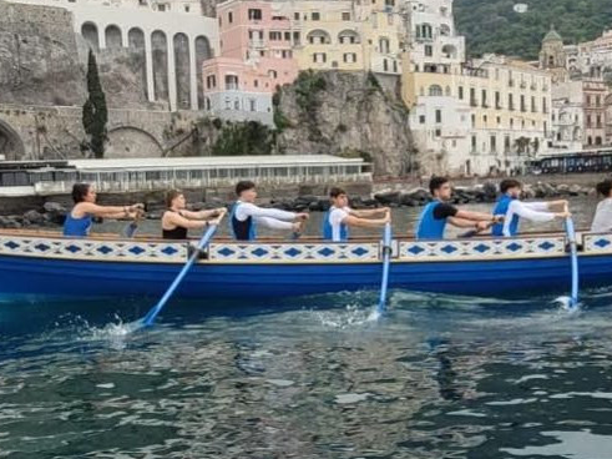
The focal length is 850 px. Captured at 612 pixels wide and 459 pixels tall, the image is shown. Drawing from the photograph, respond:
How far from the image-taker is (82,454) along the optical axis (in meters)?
7.65

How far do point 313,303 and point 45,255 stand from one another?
4881 mm

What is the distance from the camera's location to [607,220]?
631 inches

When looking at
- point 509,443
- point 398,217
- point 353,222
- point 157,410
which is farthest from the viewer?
point 398,217

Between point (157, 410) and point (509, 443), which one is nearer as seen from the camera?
point (509, 443)

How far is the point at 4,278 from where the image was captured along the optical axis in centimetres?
1545

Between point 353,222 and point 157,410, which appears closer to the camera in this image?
point 157,410

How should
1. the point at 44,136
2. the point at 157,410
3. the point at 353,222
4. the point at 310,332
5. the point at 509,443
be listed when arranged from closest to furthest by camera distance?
the point at 509,443
the point at 157,410
the point at 310,332
the point at 353,222
the point at 44,136

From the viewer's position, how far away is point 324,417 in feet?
28.2

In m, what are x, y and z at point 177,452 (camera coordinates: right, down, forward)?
(-1.19, 2.05, 7.64)

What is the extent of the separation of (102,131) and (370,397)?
6409 centimetres

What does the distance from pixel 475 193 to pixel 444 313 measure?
58.0 m

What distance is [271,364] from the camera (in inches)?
433

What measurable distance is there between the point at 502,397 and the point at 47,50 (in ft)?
238

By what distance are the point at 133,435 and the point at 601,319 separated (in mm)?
7969

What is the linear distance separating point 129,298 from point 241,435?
7877mm

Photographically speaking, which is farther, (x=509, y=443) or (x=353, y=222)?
(x=353, y=222)

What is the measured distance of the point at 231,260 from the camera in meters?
14.8

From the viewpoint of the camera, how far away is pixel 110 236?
1538 centimetres

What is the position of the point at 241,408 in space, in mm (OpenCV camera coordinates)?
(-708, 1937, 9014)

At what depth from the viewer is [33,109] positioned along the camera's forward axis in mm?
70537

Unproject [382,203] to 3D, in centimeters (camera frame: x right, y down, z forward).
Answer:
(551, -181, 6271)

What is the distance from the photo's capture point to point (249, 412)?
887cm
